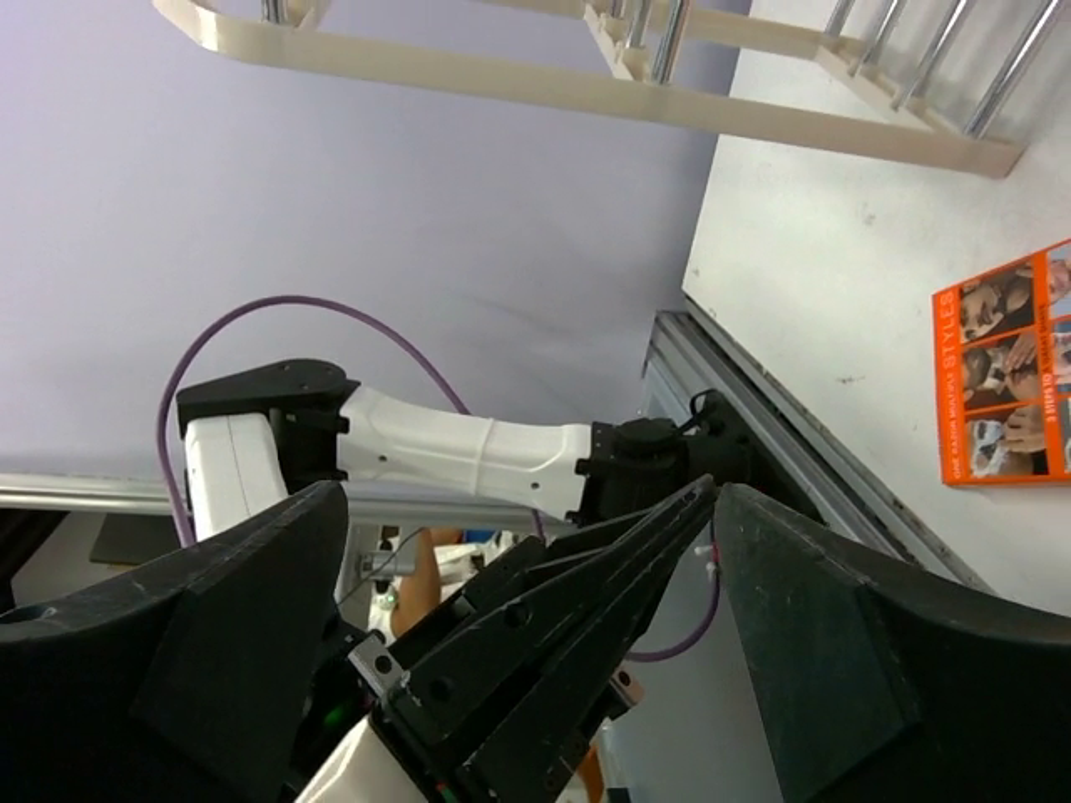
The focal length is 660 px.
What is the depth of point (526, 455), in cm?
49.4
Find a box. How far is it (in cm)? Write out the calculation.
Position in the image: (1001, 325)
Edges: (1001, 266), (1001, 482)
Span in the image = 482 - 266 = 216 px
Real span: about 9.7 cm
Depth = focal length * real span / span in the image = 660 * 9.7 / 216 = 29.6 cm
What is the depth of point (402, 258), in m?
0.729
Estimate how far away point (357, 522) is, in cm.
82.6
